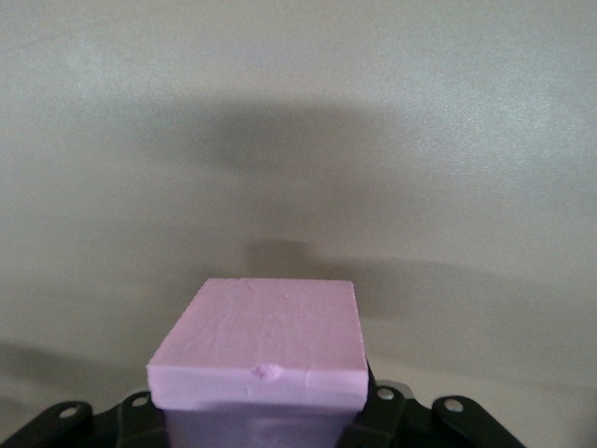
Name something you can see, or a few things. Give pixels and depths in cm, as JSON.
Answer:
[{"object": "pink cube", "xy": [258, 343], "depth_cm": 10.9}]

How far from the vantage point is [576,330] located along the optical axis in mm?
198

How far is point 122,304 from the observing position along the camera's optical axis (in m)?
0.249

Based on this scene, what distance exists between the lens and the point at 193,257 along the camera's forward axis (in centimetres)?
22.8

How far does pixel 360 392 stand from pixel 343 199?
0.119 meters

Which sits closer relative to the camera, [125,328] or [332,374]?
[332,374]

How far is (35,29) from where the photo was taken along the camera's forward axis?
0.679 ft

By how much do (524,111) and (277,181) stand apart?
0.425 feet

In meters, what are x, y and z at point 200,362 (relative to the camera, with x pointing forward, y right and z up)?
(0.100, -0.028, -0.038)

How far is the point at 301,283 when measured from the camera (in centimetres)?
15.0

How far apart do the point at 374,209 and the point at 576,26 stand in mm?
122

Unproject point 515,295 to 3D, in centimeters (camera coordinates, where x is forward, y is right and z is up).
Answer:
(19.9, 11.9, -3.9)

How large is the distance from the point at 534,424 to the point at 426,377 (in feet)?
0.228

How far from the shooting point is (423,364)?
0.220 metres

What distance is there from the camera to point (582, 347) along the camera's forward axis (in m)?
0.200

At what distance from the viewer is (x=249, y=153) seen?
204mm

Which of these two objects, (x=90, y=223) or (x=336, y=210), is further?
(x=90, y=223)

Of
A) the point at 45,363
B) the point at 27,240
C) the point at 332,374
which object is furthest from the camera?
the point at 45,363
